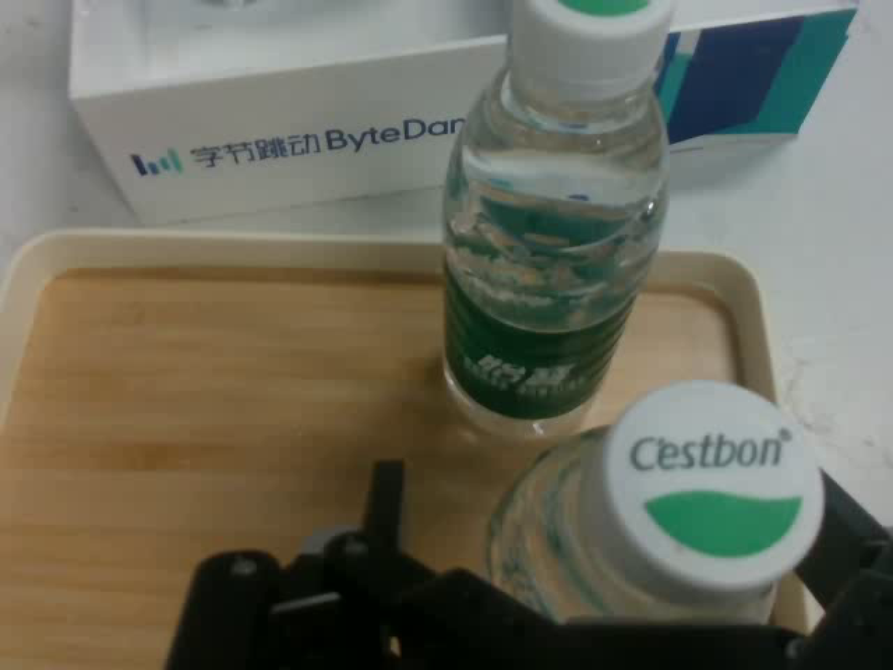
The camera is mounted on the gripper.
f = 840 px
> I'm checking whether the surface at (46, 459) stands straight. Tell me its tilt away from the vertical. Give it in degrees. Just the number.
89
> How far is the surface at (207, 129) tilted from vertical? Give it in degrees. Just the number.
1
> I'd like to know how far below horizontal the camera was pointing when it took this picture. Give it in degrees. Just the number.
63
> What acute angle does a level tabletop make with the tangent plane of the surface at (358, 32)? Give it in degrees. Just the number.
1
